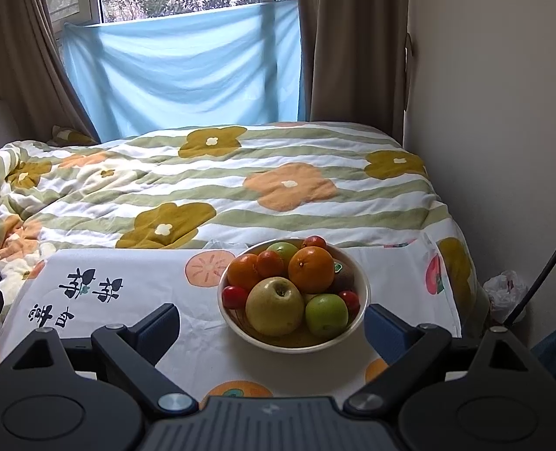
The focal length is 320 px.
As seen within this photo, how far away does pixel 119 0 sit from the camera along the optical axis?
125.1cm

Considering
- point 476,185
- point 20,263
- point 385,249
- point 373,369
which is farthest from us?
point 476,185

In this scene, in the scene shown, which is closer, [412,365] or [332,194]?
[412,365]

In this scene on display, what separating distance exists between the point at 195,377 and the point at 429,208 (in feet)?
2.606

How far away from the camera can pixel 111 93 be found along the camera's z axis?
153.8cm

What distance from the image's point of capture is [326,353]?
378mm

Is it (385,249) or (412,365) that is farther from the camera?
(385,249)

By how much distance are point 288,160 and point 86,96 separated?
1.292m

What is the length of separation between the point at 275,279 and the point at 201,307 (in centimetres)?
12.7

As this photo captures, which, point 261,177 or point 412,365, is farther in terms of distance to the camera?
point 261,177

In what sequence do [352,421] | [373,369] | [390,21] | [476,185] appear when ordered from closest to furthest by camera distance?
[352,421], [373,369], [476,185], [390,21]

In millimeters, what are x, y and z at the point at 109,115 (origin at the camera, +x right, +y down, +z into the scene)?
(-968, -638, 1616)

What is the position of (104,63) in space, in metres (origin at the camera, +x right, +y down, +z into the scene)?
(-0.942, -0.894, 1.432)

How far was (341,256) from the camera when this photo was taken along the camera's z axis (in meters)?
0.471

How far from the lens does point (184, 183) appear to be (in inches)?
42.52

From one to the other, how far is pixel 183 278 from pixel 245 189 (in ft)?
1.879

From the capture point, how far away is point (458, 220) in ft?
3.631

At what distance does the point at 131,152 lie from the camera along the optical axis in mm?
1288

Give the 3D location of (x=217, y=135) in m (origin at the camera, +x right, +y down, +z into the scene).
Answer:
(-0.259, -0.385, 1.338)

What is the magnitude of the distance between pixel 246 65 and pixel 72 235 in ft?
3.898

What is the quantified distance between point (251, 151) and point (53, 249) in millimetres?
798

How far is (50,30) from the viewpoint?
45.81 inches

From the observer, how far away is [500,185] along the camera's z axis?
32.60 inches
